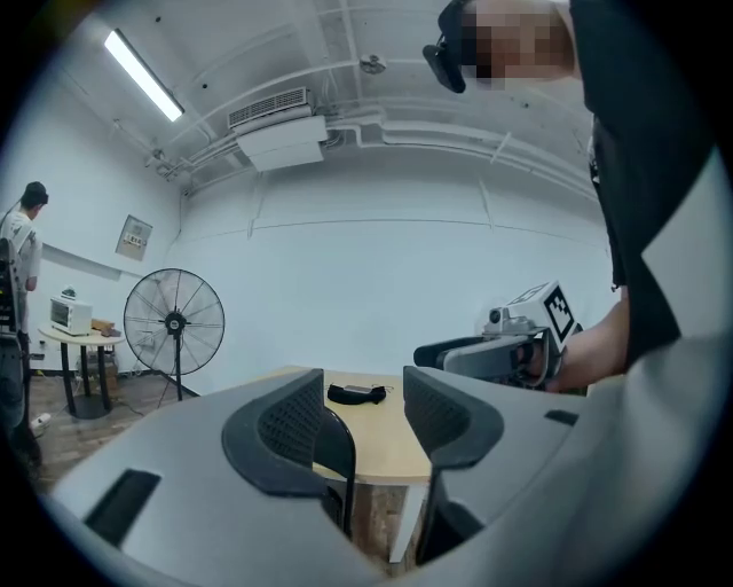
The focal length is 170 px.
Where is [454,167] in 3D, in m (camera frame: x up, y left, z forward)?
(1.499, -1.109, 1.745)

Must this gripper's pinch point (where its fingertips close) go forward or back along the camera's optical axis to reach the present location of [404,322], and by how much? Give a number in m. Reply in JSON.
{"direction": "forward", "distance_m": 1.369}

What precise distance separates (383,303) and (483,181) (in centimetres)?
196.1

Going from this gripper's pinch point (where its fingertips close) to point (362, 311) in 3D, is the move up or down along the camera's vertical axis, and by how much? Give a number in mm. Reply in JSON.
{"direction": "down", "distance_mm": 148}

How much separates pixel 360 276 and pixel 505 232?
66.09 inches

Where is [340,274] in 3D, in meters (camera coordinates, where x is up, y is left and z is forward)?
(0.134, 0.226, 1.617)

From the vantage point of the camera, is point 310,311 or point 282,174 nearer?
point 310,311

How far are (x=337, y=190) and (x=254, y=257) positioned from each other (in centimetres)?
121.2

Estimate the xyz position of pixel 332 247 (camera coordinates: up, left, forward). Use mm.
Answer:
(417, 319, 1682)

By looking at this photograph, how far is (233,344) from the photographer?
5.216 ft

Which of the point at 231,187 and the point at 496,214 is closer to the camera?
the point at 496,214

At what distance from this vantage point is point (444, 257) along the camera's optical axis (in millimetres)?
1556

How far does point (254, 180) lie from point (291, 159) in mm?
797

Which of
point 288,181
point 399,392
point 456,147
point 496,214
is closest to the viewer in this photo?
point 399,392

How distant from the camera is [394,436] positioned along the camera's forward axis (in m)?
0.566

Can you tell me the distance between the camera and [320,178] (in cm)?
188.2

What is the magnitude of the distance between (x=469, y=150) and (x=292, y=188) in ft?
6.757

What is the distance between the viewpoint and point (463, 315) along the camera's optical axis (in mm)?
1441

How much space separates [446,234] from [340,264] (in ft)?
3.583

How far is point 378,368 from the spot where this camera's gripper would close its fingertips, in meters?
1.469

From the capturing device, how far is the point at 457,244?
5.144 feet

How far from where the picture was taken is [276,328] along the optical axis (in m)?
1.579

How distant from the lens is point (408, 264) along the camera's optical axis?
157.6 cm

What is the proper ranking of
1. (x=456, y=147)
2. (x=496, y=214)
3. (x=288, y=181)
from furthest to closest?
(x=288, y=181) > (x=496, y=214) > (x=456, y=147)

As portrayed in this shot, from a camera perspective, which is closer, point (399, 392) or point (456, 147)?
point (399, 392)

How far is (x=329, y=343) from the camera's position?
1505 millimetres

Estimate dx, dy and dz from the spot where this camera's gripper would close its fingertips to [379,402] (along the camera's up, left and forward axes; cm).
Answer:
(-59.7, -7.7, 76.6)
